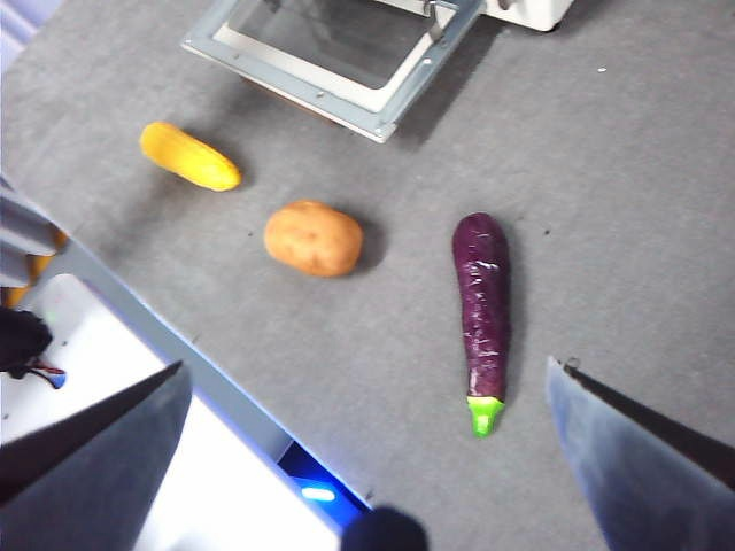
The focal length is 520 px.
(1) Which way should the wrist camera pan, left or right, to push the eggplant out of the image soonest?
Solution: left
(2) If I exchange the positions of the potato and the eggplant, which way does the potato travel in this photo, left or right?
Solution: right
